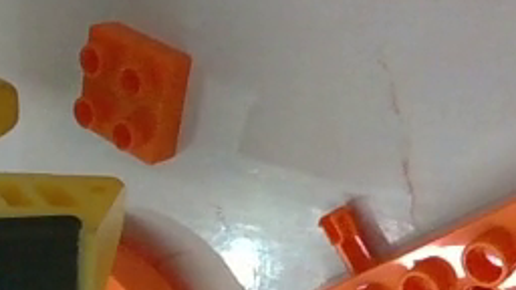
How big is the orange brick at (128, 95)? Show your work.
Actual span ≈ 3.2 cm
Opposite edges: (120, 147), (140, 32)
Apparent span = √((140 - 120)² + (147 - 32)²) = 117 px
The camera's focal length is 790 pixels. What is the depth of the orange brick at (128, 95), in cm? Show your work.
Depth = focal length · actual span / apparent span = 790 · 3.2 / 117 = 21.6 cm
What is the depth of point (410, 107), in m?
0.177
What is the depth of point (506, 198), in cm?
16.7
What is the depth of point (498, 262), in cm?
15.2
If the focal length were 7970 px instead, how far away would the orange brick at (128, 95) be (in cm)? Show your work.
Depth = focal length · actual span / apparent span = 7970 · 3.2 / 117 = 218.0 cm
